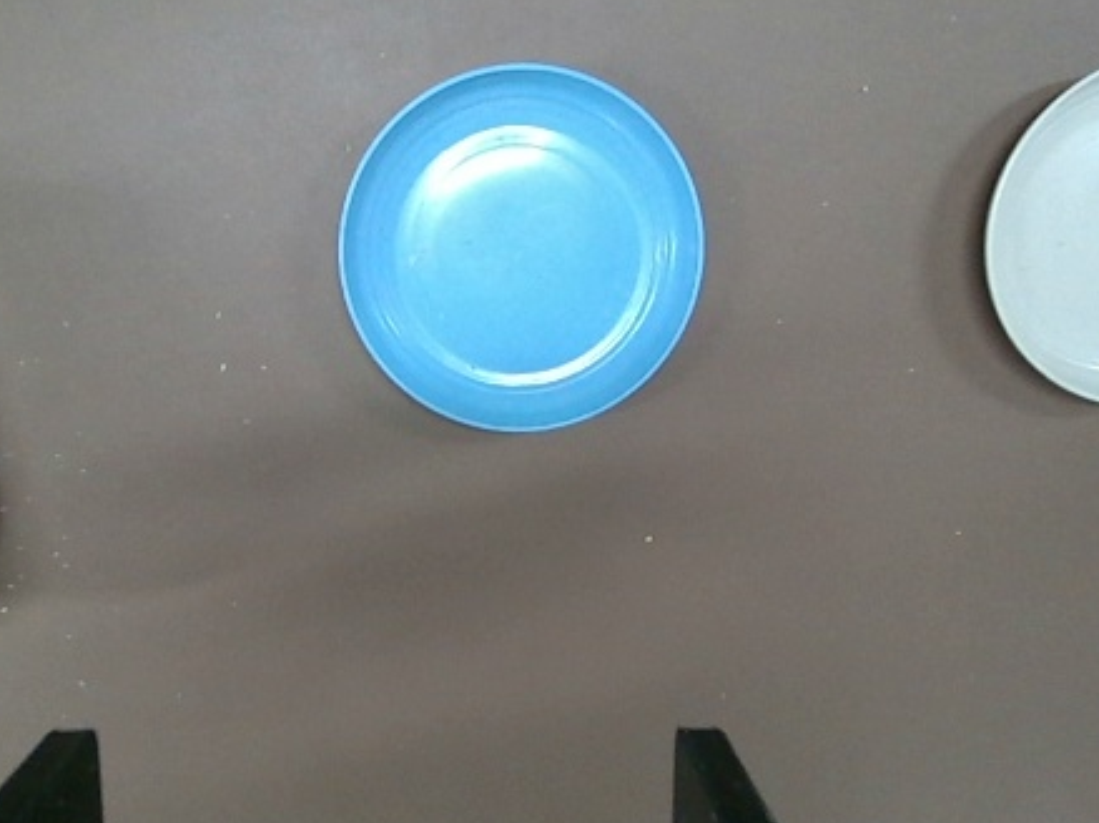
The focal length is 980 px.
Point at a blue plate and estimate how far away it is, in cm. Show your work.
Location: (520, 239)
Edge pixels: (392, 377), (651, 118)
Size in the image = sqrt((651 - 392)^2 + (377 - 118)^2) = 366 px
Actual size: about 19.8 cm
Depth = focal length * actual size / size in the image = 980 * 19.8 / 366 = 53.0 cm
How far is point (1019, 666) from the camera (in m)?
0.607
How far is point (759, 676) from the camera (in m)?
0.601
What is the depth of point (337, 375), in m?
0.558
